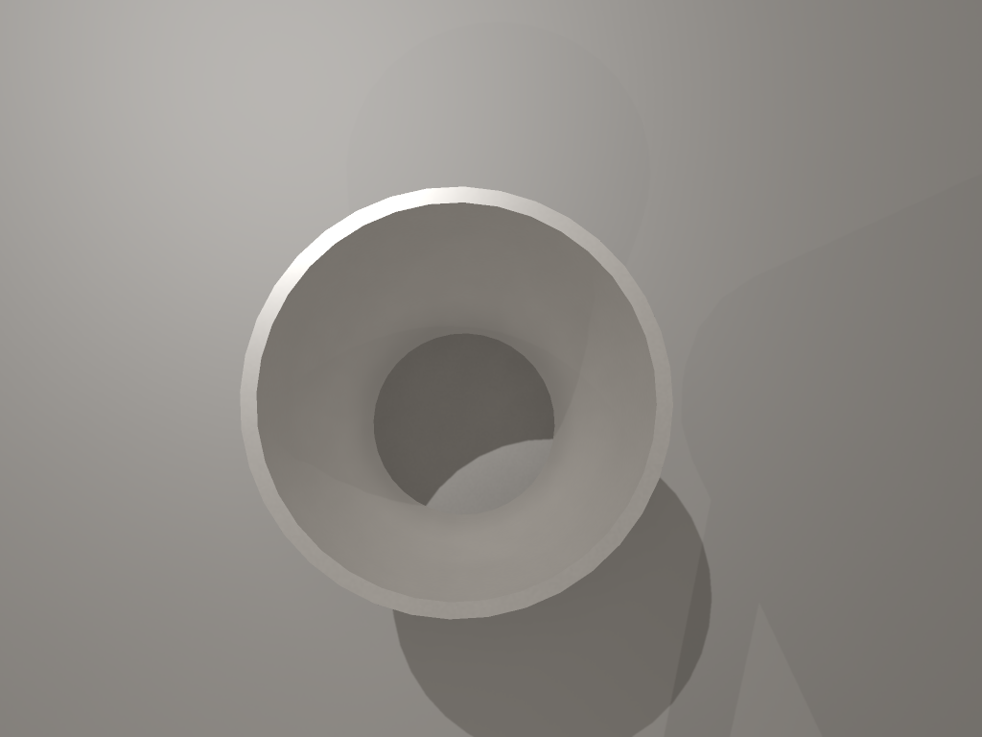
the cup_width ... 78 millimetres
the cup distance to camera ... 293 millimetres
